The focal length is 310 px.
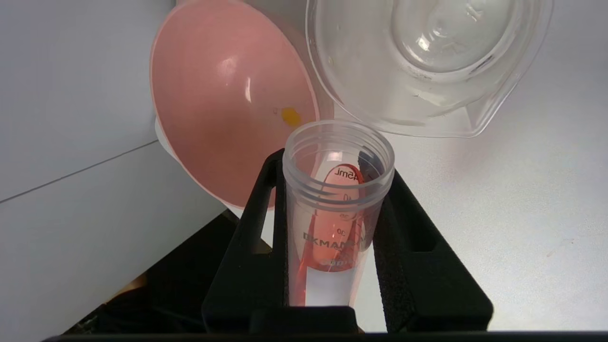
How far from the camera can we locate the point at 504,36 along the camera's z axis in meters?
0.178

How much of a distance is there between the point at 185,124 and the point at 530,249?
288 millimetres

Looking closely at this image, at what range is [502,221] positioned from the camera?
224mm

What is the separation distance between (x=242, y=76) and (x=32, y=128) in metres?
0.185

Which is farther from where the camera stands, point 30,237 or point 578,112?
point 30,237

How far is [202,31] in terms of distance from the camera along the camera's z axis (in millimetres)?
228

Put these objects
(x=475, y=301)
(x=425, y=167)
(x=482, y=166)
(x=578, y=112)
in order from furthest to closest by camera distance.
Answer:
(x=425, y=167), (x=482, y=166), (x=578, y=112), (x=475, y=301)

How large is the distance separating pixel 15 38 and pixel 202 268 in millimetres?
820

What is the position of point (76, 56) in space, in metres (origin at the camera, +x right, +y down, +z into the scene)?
(-0.184, -0.092, 0.249)

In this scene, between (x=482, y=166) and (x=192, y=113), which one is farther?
(x=192, y=113)

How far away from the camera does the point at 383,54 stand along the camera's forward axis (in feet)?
0.682

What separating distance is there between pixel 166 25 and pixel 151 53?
0.027 metres

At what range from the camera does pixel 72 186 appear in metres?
0.344

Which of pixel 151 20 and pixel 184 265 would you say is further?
pixel 184 265

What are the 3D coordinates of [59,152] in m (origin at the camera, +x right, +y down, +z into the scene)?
(-0.237, -0.016, 0.299)

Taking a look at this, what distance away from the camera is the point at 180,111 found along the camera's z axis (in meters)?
0.260

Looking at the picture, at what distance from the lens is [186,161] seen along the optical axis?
0.853 feet

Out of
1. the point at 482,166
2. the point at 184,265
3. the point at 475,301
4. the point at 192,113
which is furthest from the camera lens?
the point at 184,265

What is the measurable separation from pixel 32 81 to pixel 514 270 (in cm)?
40.0

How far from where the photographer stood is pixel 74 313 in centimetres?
54.2

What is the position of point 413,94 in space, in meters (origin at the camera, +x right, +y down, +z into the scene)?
(0.080, -0.053, 0.216)

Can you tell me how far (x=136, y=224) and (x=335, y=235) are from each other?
52.1 cm

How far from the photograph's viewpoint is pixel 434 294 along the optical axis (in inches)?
2.59
